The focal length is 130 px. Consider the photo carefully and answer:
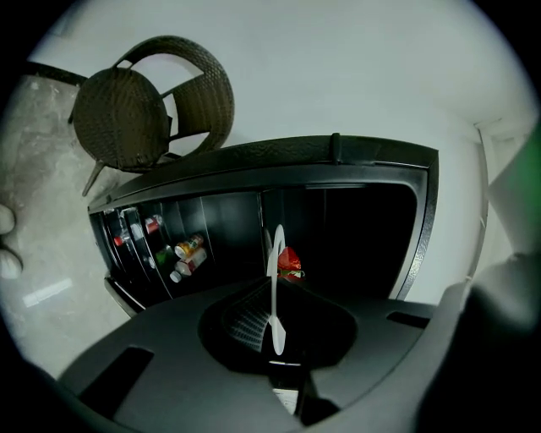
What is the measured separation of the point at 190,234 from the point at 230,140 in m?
0.60

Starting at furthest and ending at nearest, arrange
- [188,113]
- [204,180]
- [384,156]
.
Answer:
[188,113] → [204,180] → [384,156]

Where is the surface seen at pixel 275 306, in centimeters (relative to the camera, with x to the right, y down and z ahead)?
(0.4, 8.0, 9.9)

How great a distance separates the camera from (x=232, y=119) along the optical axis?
1.545 ft

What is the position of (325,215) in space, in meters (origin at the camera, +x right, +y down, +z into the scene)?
(0.170, -0.002, 0.378)

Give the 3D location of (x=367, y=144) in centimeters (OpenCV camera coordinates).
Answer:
(7.0, -5.2, 7.3)

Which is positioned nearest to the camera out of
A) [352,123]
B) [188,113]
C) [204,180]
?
[204,180]

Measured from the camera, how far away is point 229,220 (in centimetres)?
44.6

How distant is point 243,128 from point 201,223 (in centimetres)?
61.0

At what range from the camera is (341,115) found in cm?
55.8

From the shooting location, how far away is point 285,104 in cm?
60.4

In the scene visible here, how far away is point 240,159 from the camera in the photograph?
9.3cm

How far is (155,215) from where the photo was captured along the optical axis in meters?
0.50

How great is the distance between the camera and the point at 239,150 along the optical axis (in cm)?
9.1

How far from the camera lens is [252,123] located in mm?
662

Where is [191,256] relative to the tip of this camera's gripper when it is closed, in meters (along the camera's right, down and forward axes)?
(-0.325, 0.110, 0.340)

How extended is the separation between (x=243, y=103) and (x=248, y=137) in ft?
0.80

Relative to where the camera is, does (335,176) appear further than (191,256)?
No

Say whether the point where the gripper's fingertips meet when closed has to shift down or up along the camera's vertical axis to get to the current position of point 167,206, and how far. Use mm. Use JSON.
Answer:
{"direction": "up", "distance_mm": 96}

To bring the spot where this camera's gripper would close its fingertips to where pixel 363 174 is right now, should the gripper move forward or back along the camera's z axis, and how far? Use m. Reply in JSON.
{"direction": "back", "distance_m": 0.032}

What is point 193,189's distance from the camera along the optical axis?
105 millimetres

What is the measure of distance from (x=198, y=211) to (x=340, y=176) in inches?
20.21

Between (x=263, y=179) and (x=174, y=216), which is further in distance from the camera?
(x=174, y=216)

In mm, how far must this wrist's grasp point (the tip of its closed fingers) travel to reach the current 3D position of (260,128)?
796

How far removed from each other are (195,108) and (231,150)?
2.066ft

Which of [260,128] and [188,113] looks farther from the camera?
[260,128]

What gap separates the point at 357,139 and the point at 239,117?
84.9 cm
